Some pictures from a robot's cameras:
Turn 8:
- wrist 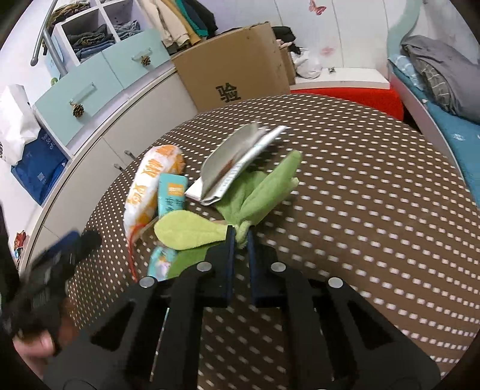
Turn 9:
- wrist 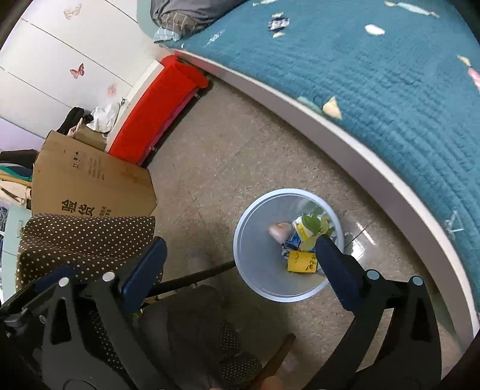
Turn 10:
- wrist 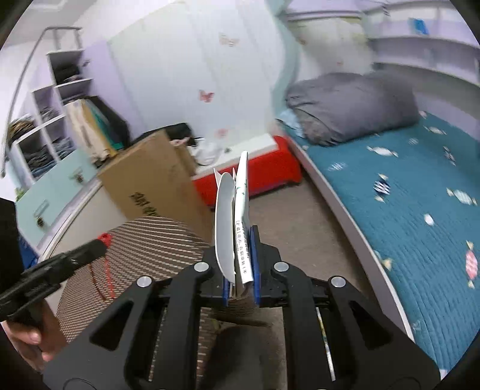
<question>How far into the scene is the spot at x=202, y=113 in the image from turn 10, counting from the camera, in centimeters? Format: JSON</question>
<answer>{"result_cm": 146.0}</answer>
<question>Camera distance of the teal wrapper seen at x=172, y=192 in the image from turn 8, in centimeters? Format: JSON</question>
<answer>{"result_cm": 17.9}</answer>
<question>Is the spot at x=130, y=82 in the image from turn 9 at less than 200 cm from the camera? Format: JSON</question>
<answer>{"result": true}</answer>
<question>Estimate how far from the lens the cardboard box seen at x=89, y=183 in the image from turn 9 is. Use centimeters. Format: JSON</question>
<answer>{"result_cm": 74.3}</answer>
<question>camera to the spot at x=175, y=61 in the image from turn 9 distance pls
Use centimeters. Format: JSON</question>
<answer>{"result_cm": 90.4}</answer>
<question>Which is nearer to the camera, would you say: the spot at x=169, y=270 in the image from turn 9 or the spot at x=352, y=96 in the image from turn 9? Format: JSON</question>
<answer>{"result": "spot at x=352, y=96 in the image from turn 9"}</answer>
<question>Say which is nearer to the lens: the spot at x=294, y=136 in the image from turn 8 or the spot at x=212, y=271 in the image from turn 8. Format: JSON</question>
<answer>{"result": "spot at x=212, y=271 in the image from turn 8"}</answer>
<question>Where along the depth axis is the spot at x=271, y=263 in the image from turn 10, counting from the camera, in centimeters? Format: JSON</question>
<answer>{"result_cm": 8.2}</answer>
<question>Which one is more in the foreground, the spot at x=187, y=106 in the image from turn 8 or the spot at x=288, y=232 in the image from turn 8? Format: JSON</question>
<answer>{"result": "spot at x=288, y=232 in the image from turn 8"}</answer>
